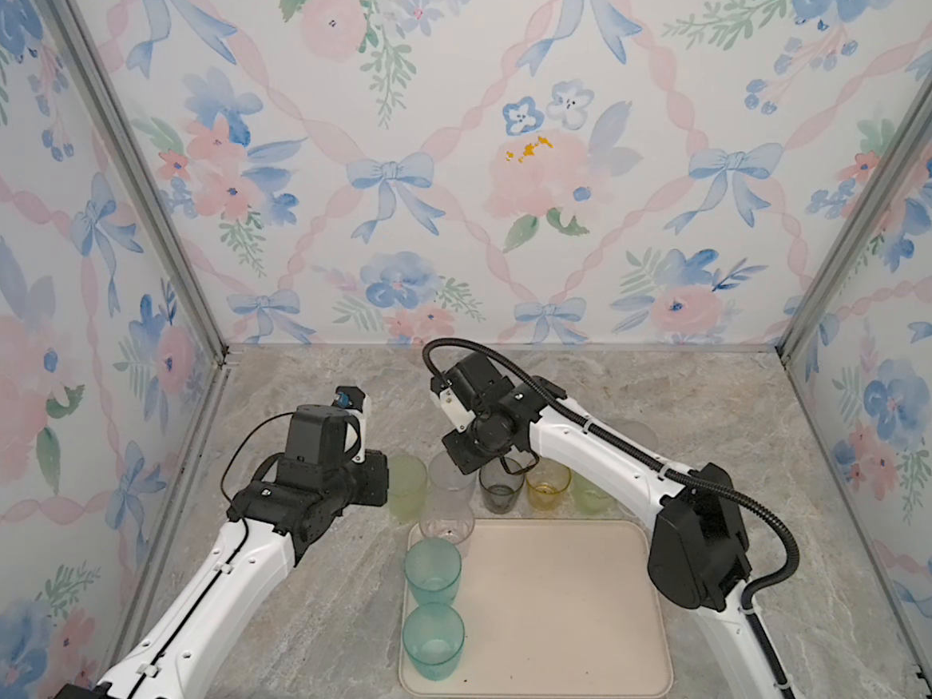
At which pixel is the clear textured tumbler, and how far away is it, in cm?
(451, 518), 95.6 cm
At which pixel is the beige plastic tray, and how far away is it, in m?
(573, 611), 0.890 m
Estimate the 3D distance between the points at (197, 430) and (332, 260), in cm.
42.6
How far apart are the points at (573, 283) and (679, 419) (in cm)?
33.2
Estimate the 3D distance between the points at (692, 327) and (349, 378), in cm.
72.4
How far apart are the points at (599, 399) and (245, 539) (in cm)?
79.0
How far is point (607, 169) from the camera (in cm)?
99.7
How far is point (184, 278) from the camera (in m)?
1.111
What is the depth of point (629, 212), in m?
1.056
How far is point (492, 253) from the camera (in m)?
1.117
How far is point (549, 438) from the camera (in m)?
0.669
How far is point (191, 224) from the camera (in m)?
1.063
